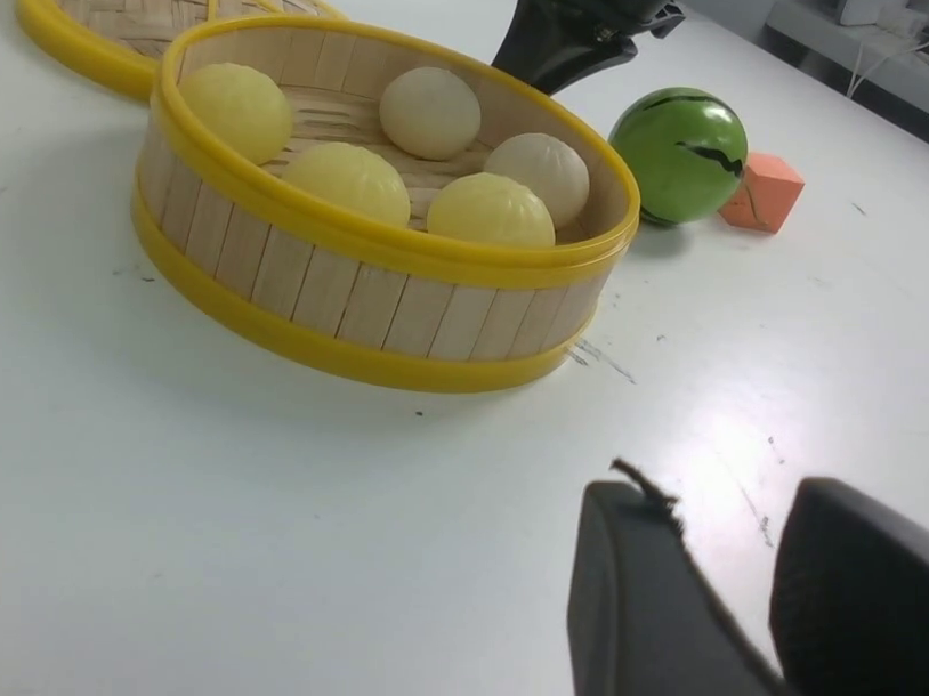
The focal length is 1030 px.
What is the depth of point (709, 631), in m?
0.088
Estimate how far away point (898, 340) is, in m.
0.560
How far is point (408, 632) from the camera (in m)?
0.309
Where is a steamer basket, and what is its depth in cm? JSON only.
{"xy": [384, 250], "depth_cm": 37.2}
